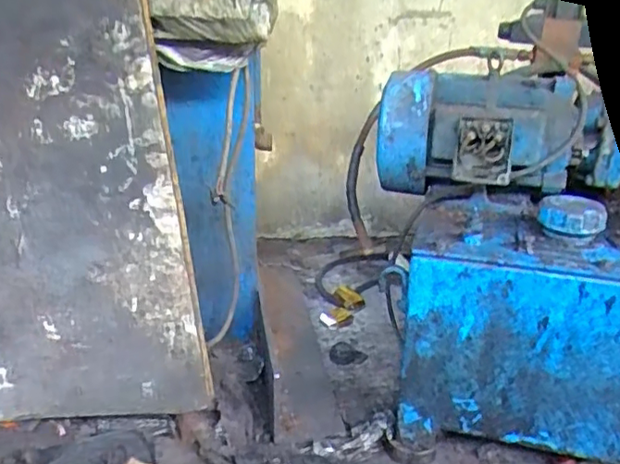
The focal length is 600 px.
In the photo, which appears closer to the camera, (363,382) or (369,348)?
(363,382)

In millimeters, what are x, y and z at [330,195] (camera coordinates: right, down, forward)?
(55, -97, 1594)

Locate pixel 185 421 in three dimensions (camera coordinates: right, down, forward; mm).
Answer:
(-178, 271, 864)

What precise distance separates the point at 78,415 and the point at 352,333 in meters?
0.514

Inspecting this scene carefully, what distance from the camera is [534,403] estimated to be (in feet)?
2.556

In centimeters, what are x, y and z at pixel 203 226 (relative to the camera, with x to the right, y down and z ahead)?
(-18.0, -0.9, 101.6)

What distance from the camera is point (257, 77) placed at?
39.18 inches

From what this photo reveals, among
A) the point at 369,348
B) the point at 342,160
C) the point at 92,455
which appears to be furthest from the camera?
the point at 342,160

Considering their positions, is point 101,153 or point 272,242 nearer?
point 101,153

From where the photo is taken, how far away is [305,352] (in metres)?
1.081

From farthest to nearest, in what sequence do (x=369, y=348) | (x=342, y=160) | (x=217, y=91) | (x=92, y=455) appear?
(x=342, y=160) → (x=369, y=348) → (x=217, y=91) → (x=92, y=455)

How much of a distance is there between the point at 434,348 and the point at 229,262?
38.2 centimetres

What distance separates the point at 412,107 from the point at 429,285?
296mm

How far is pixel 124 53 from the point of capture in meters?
0.775

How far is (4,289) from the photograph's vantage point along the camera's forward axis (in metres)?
0.843

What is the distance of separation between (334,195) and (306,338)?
1.796ft

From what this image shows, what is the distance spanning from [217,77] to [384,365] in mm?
560

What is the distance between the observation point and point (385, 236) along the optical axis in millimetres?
1645

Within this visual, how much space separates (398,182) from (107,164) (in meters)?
0.434

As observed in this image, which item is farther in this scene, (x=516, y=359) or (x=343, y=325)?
(x=343, y=325)

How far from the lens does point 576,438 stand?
779mm

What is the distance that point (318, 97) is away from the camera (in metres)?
1.562

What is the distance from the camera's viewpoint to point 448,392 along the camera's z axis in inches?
31.96
